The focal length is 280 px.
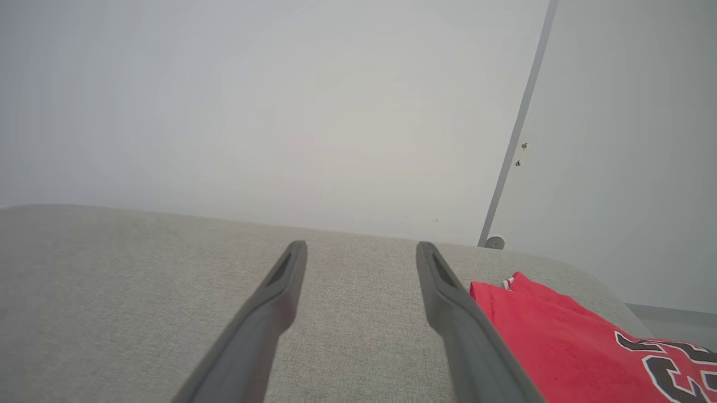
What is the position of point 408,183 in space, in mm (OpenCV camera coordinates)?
(103, -34, 560)

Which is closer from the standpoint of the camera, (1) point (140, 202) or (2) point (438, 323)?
(2) point (438, 323)

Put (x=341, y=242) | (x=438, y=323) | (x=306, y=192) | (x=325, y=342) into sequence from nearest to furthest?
(x=438, y=323) → (x=325, y=342) → (x=341, y=242) → (x=306, y=192)

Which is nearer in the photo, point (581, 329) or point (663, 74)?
point (581, 329)

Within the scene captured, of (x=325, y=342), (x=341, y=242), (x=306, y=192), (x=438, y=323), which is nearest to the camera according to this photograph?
(x=438, y=323)

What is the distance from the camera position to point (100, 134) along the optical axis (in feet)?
1.821

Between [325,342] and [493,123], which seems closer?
[325,342]

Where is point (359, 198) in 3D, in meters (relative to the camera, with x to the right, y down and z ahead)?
(0.005, -0.003, 0.580)

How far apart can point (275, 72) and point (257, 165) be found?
0.605 feet

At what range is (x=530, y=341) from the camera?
0.242m

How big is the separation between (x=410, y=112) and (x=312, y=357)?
42.3cm

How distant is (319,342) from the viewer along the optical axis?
25.1 centimetres

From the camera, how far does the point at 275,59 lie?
477 mm

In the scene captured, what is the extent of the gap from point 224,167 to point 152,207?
0.213m

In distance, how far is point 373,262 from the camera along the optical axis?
0.364 meters

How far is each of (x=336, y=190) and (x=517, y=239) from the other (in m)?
0.459

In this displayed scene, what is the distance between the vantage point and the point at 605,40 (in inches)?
19.96

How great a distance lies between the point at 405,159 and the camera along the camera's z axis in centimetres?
54.1

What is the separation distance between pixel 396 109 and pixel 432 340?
387 millimetres

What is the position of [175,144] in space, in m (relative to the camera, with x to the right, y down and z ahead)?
(-0.374, -0.116, 0.557)

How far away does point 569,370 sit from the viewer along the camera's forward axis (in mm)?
219

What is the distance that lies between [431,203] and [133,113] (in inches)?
24.78

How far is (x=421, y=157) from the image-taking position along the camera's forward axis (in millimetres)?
538
